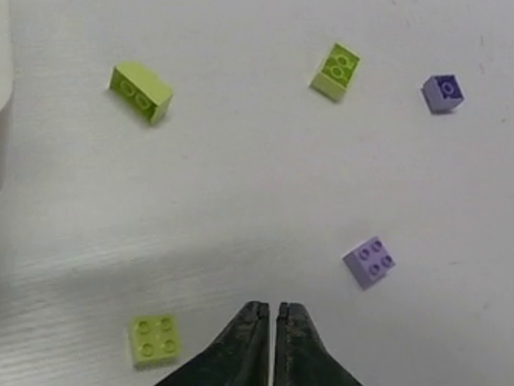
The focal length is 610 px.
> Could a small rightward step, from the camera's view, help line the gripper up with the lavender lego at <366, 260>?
Yes.
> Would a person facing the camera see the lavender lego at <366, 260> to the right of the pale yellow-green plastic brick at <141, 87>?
No.
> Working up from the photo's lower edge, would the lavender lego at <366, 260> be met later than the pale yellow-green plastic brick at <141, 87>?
No.
